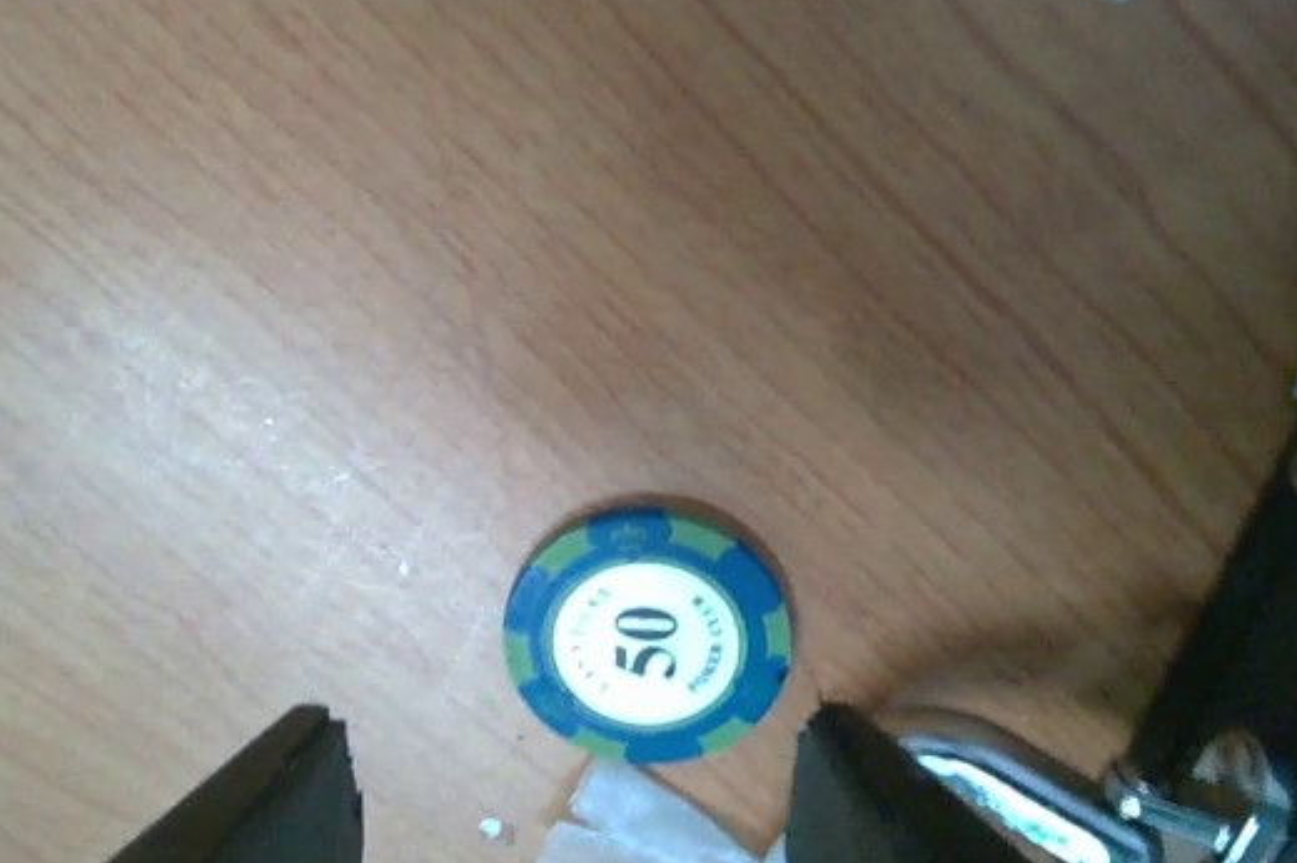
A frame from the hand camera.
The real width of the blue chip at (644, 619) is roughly 3.9 cm.
